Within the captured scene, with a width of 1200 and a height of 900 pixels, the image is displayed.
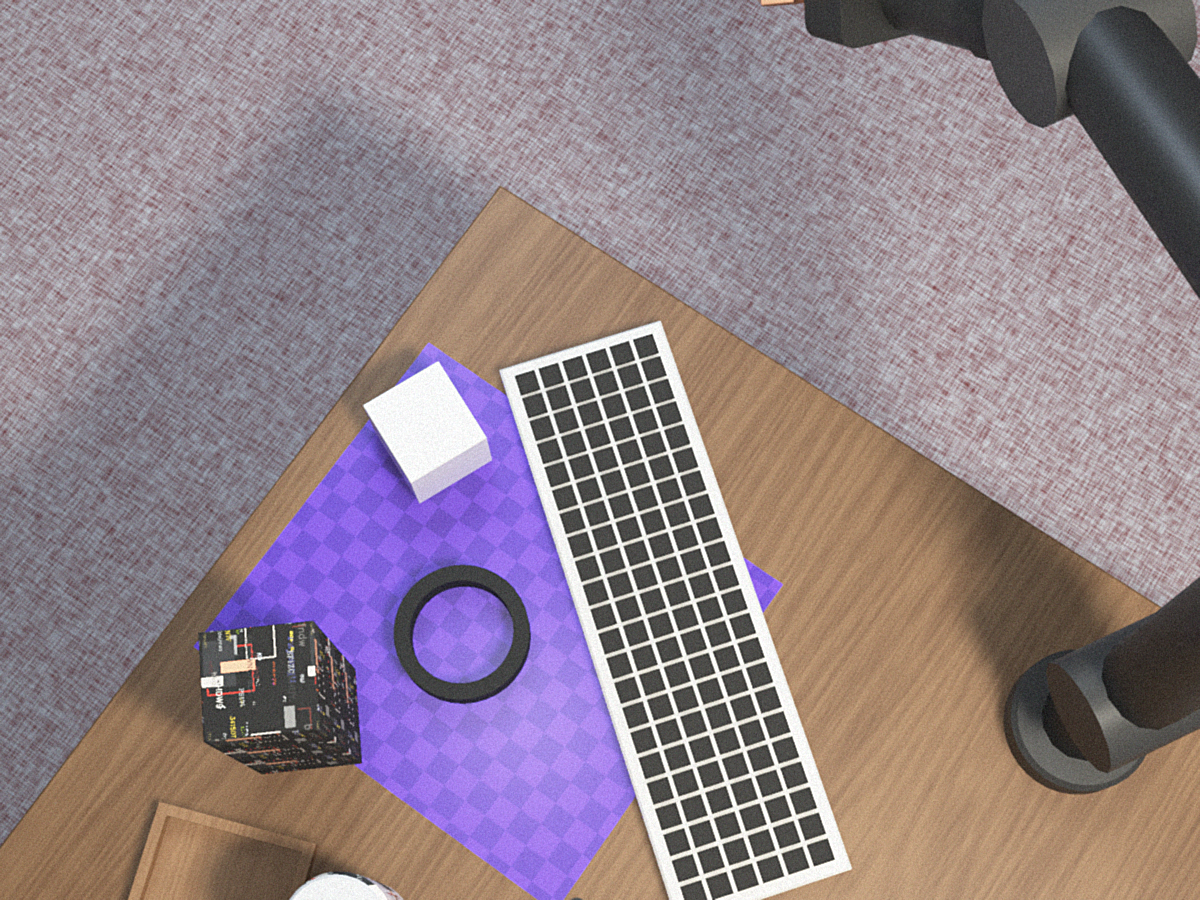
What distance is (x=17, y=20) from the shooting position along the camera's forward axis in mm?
2219

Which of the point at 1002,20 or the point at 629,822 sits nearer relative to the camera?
the point at 1002,20

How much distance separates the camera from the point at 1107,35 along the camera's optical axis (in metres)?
0.94

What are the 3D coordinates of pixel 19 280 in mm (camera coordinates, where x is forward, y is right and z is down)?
(2130, -664, -194)

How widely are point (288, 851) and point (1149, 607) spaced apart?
2.155ft

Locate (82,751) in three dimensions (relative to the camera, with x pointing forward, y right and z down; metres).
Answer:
(1.363, -0.379, 0.221)

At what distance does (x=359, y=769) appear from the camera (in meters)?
1.36

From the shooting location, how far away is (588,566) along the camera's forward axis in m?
1.38

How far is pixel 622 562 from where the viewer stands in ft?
4.53

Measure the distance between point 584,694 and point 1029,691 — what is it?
12.65 inches

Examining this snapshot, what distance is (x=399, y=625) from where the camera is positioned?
1.36 metres

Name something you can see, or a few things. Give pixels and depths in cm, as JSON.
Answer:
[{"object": "keyboard", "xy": [673, 622], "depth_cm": 137.0}]

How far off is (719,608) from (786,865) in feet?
0.62

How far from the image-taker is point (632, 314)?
1.45 metres

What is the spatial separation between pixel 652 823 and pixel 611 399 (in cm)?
31.8

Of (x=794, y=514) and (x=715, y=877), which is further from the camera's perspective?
(x=794, y=514)

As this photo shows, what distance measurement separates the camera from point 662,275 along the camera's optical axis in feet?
6.97
